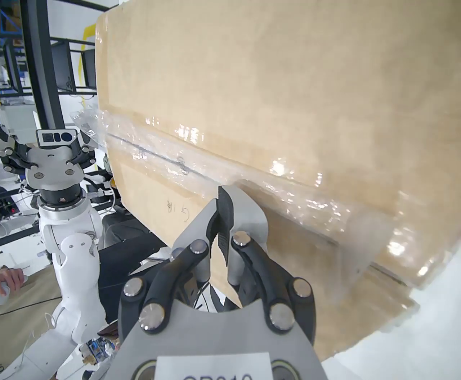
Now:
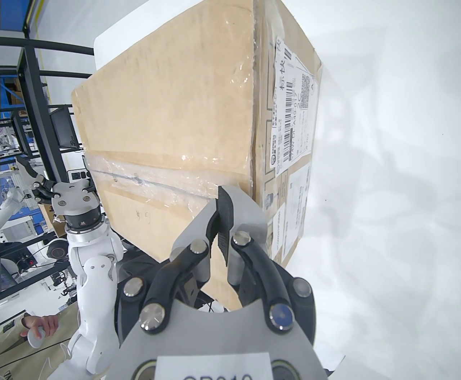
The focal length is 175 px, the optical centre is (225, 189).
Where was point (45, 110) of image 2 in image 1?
[47, 44]
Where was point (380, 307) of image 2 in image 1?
[400, 339]
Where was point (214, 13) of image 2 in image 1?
out of view
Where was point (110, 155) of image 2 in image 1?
[149, 124]
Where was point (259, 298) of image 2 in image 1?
on the gripper
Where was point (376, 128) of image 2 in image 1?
out of view
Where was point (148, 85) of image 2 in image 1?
[289, 34]
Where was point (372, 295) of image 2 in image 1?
[398, 328]
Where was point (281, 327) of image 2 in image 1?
on the gripper
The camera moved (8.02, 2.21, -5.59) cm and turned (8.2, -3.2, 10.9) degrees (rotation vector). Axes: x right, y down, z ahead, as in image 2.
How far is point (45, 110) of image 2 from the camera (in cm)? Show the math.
In image 1: (47, 44)
Lens distortion: too large to triangulate
Estimated depth ≈ 53.1 cm
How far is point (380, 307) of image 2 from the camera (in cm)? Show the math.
In image 1: (400, 339)
Lens distortion: too large to triangulate
Estimated depth ≈ 23.0 cm
